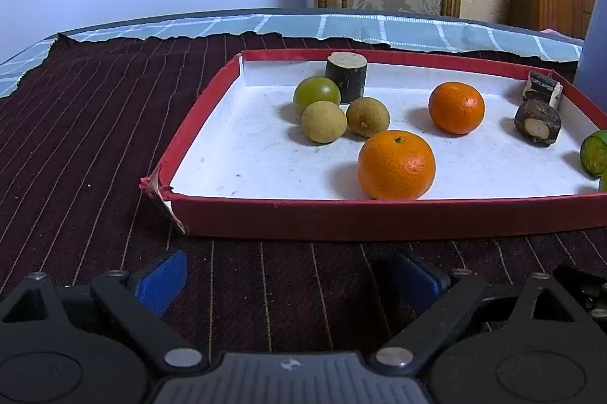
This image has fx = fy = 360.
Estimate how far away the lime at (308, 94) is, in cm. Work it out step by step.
Real size ≈ 3.3 cm
Endpoints: (293, 99), (337, 87)
Size in the image = √((337 - 293)² + (99 - 87)²) = 46 px
Distance from the camera = focal length × real size / size in the image = 360 × 3.3 / 46 = 25.8 cm
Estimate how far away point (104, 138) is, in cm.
26.9
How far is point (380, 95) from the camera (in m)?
0.301
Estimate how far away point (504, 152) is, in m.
0.226
